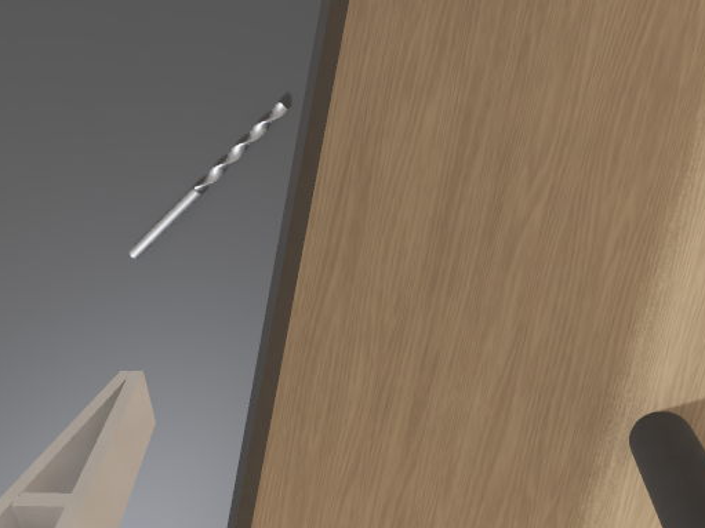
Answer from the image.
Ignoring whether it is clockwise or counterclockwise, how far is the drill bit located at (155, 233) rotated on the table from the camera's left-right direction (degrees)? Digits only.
44
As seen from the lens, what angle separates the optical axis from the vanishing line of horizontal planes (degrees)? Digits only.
74
